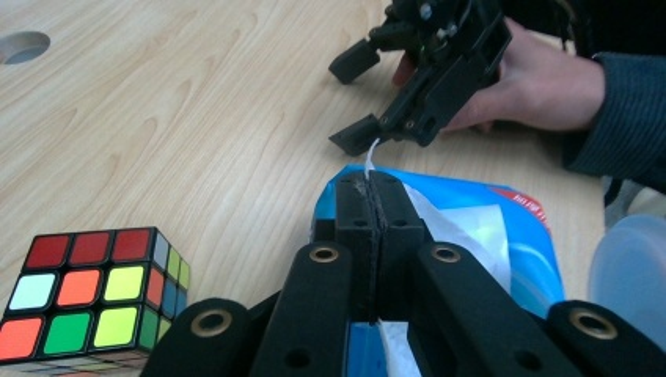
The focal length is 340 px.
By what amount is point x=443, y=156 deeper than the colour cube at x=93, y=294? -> 12.5 centimeters
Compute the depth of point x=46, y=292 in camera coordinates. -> 14.6 centimeters
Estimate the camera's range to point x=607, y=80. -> 22.0 centimeters
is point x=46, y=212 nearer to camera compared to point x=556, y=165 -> yes
